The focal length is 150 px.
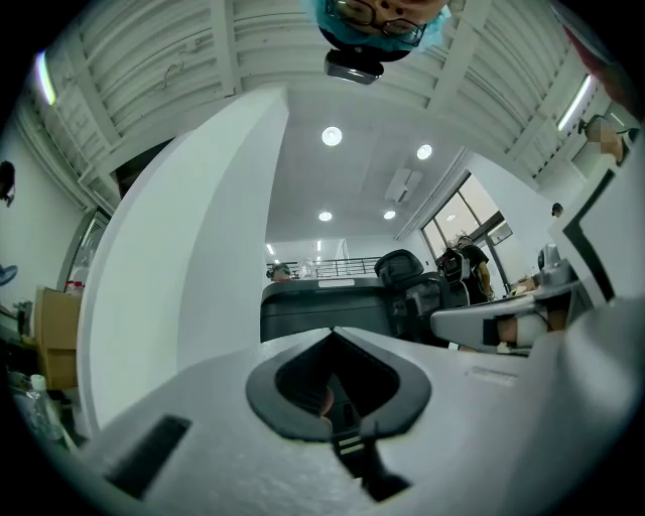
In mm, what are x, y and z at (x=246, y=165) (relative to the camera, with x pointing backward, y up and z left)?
(-281, 199, 173)

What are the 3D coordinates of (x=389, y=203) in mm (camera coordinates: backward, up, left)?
(-6161, 2343, -2766)

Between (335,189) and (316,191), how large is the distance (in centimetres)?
69.8

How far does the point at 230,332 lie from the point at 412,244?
8.144m

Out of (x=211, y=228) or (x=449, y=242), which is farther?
(x=449, y=242)

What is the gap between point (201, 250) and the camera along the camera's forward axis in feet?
0.491

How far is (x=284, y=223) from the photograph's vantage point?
6.597 meters

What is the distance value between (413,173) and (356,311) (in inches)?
244.39

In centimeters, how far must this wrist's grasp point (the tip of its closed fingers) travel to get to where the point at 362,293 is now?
52.8

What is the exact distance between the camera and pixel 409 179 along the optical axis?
5008 millimetres

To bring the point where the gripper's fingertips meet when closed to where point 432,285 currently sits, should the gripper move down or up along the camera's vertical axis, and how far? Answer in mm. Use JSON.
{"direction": "down", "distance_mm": 84}

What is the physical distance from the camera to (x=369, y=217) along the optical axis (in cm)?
680.5

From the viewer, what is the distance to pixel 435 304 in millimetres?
611

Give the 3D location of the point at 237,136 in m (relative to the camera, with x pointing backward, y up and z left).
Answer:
(-0.254, 0.264, 0.194)

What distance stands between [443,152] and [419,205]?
2532mm

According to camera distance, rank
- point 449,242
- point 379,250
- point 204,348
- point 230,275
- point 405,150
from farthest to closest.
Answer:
1. point 379,250
2. point 449,242
3. point 405,150
4. point 230,275
5. point 204,348

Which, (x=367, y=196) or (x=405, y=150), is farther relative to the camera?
(x=367, y=196)

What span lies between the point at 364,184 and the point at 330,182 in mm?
1329

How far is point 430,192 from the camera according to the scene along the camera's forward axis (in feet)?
17.059

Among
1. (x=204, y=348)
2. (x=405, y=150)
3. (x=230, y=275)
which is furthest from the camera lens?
(x=405, y=150)

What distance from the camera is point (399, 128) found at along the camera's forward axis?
3.670 m

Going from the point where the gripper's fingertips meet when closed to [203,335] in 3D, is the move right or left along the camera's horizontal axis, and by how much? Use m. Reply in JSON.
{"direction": "left", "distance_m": 0.147}

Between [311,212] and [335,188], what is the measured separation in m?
1.387

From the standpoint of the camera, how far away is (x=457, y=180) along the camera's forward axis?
14.369 ft

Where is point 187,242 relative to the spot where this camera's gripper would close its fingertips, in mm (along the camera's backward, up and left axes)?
(-26, 69, 163)

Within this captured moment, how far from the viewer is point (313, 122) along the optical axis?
11.683 ft

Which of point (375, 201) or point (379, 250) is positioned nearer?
point (375, 201)
